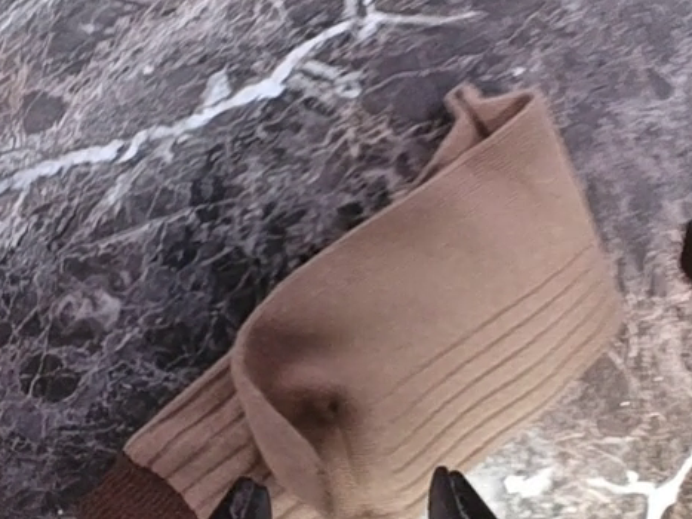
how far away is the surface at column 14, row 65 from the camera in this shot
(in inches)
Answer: ~5.5 in.
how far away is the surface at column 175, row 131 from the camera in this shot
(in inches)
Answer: ~5.8 in.
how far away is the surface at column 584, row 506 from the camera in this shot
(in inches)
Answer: ~6.2 in.
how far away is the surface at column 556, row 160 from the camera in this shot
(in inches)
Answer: ~5.7 in.
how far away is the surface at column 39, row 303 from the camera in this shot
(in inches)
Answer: ~5.3 in.
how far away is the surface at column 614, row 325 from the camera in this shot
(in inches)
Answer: ~6.2 in.
